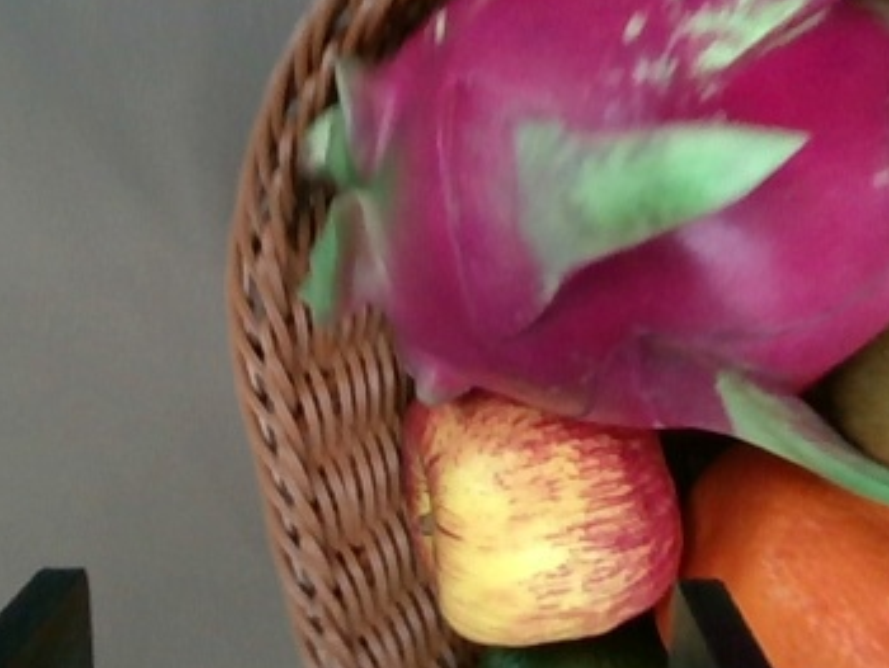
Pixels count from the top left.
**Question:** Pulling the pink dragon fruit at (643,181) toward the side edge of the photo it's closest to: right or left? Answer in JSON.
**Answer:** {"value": "right"}

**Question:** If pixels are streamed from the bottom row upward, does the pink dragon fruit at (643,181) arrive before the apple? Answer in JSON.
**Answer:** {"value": "no"}

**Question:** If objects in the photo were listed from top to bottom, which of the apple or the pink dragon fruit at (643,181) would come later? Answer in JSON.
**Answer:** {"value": "the apple"}

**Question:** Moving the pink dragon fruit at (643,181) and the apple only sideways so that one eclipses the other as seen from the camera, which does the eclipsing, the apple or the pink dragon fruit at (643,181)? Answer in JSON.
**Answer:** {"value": "the pink dragon fruit"}

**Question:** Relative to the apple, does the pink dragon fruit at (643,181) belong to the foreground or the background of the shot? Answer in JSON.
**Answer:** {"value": "the foreground"}

